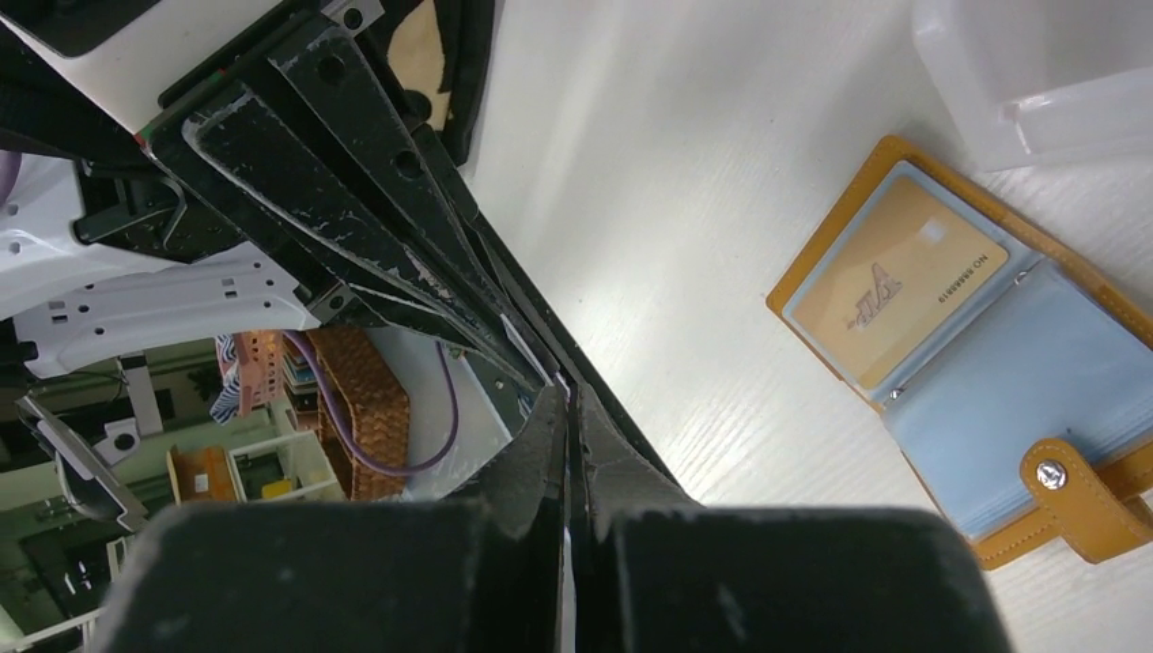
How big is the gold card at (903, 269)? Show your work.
True size ≈ 8.4 cm
Endpoints: (825, 353), (956, 214)
Apparent size = sqrt((956 - 825)^2 + (353 - 214)^2) = 191 px
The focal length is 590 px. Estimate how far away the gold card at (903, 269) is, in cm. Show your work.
Depth = focal length * true size / apparent size = 590 * 8.4 / 191 = 25.9 cm
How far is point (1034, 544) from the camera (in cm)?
21.4
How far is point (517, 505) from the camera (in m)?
0.074
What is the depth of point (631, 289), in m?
0.410
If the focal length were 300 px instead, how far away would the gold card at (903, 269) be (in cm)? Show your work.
Depth = focal length * true size / apparent size = 300 * 8.4 / 191 = 13.2 cm
